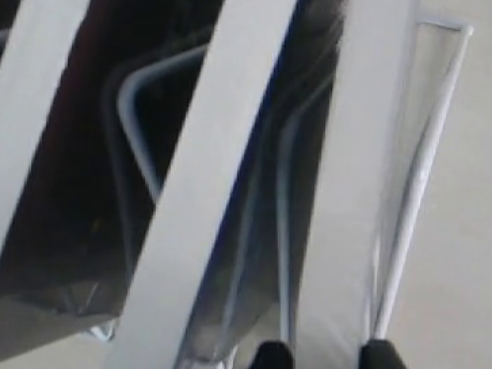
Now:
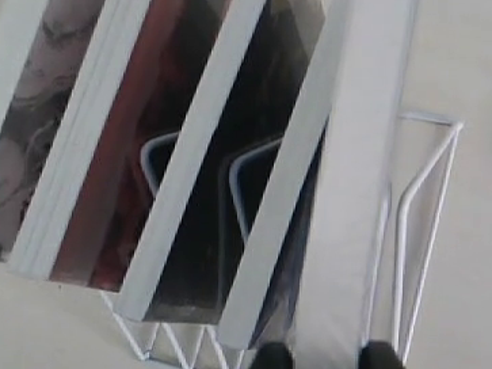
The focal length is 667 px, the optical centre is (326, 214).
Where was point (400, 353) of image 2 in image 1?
[377, 316]
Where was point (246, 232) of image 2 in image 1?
[156, 188]
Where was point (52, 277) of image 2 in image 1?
out of view
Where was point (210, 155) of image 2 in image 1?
[78, 65]
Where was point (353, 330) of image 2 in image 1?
moved
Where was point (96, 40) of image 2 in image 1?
out of view
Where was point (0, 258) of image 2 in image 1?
out of view
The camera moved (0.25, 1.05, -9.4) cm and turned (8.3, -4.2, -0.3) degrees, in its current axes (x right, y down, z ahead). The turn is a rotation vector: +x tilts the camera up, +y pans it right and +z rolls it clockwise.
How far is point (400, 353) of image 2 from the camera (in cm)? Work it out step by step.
In image 1: (377, 316)
Lens distortion: small
With the camera's turn undone = (377, 316) rotated by (-8.3, 4.2, 0.3) degrees = (428, 420)
Disparity in y = 420 - 353 = 67 px
Pixels from centre = 420 - 214 = 206 px
Depth = (focal length · move down - pixels from centre · move ahead) / disparity = (667 · 1.05 - 206 · (-9.4)) / 67 = (700.35 - (-1936.4)) / 67 = 2636.75 / 67 = 39.4 cm
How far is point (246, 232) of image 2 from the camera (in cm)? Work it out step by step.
In image 1: (156, 188)
Lens distortion: small
With the camera's turn undone = (156, 188) rotated by (-8.3, 4.2, 0.3) degrees = (206, 284)
Disparity in y = 284 - 232 = 52 px
Pixels from centre = 284 - 214 = 70 px
Depth = (focal length · move down - pixels from centre · move ahead) / disparity = (667 · 1.05 - 70 · (-9.4)) / 52 = (700.35 - (-658)) / 52 = 1358.35 / 52 = 26.1 cm
